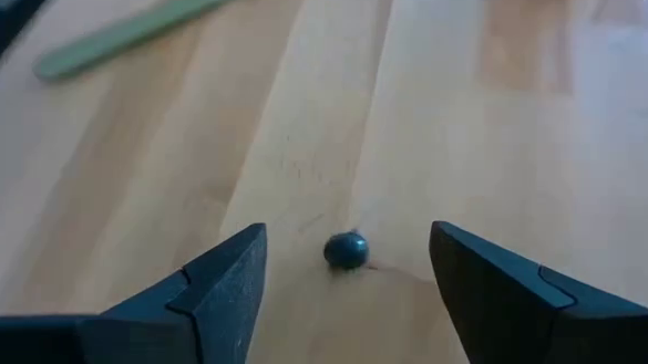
Which has the lower depth value, pixel <638, 24> or pixel <599, 166>?
pixel <599, 166>
Does the small dark berry at <346, 249> lie farther from the camera than pixel <312, 103>?
no
Which lies at a shorter distance from the camera: pixel <256, 94> or pixel <521, 339>?
pixel <521, 339>
Determine whether pixel <482, 208> or pixel <546, 6> is closer to the camera.
pixel <482, 208>
